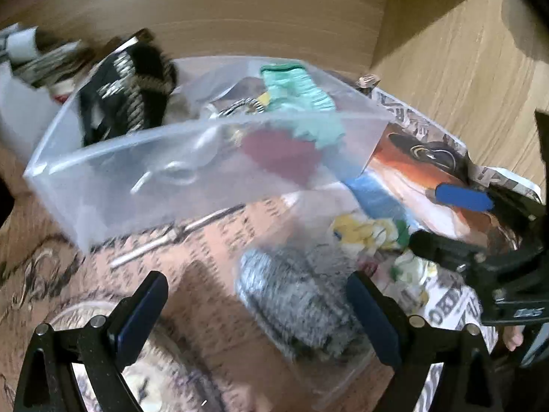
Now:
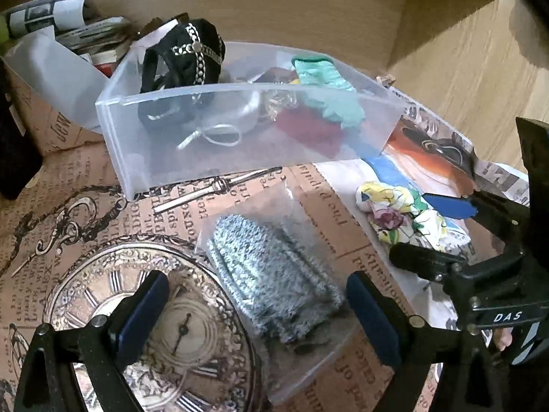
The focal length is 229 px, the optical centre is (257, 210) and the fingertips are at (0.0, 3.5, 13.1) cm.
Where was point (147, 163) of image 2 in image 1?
[100, 213]
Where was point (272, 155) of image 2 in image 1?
[234, 190]
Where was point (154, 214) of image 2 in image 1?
[110, 269]
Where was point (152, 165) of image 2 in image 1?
[106, 214]
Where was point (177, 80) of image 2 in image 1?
[112, 123]
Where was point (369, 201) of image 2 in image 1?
[341, 244]
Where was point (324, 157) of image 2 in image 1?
[296, 185]
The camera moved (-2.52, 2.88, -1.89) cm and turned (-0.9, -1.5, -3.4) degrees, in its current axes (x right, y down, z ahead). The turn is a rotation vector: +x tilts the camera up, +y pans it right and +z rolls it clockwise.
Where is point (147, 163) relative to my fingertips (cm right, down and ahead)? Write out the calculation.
Match in image 1: (100, 213)
Lens distortion: too large to triangulate
Estimated depth ≈ 13.5 cm
Right of the camera ≈ -7.2 cm
Down from the camera ≈ -3.0 cm
Offset = (right, down, depth) - fingertips = (-7.2, -3.0, 13.5) - (0.0, 3.5, 13.1) = (-7.2, -6.5, 0.4) cm
If I closed now, would that point be between the fingertips? no
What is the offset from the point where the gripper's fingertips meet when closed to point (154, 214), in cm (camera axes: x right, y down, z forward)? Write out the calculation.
Match in image 1: (110, 269)
Lens distortion: too large to triangulate
Estimated depth ≈ 14.7 cm
Right of the camera ≈ -7.1 cm
Down from the camera ≈ 0.3 cm
Offset = (right, down, depth) - fingertips = (-7.1, 0.3, 14.7) - (0.0, 3.5, 13.1) = (-7.1, -3.2, 1.6) cm
If I closed now, would that point be between the fingertips? no
